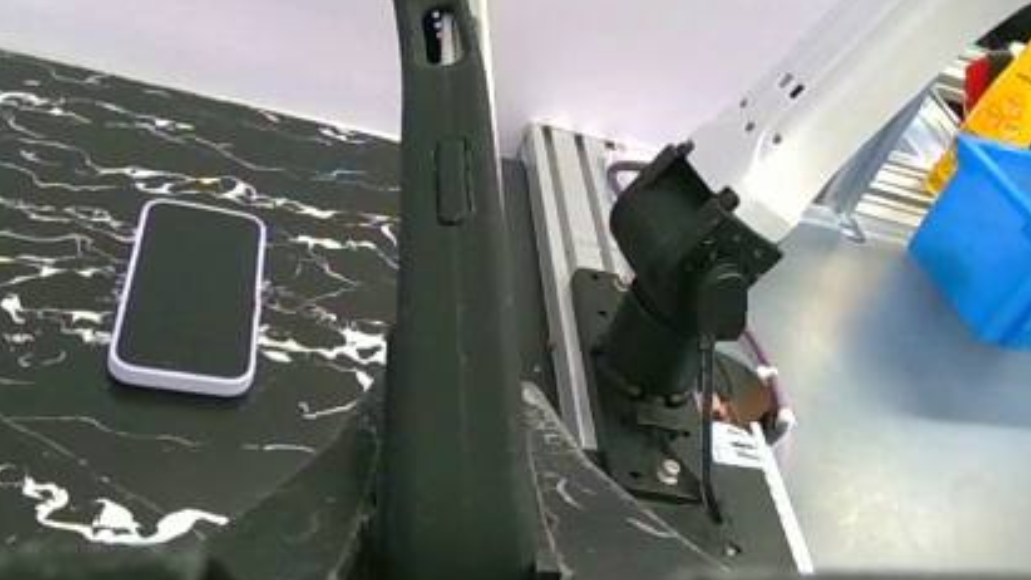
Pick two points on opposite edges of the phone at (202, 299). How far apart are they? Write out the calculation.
Actual size ~ 7.5 cm
Opposite edges: (125, 289), (259, 308)
Apparent size = sqrt((259 - 125)**2 + (308 - 289)**2) = 135 px
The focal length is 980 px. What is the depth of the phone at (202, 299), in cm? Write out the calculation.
Depth = focal length * actual size / apparent size = 980 * 7.5 / 135 = 54.4 cm
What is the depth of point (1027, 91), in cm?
93.3
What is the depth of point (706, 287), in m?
0.52
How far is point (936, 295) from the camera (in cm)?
84.0
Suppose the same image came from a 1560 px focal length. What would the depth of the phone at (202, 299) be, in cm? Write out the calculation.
Depth = focal length * actual size / apparent size = 1560 * 7.5 / 135 = 86.7 cm
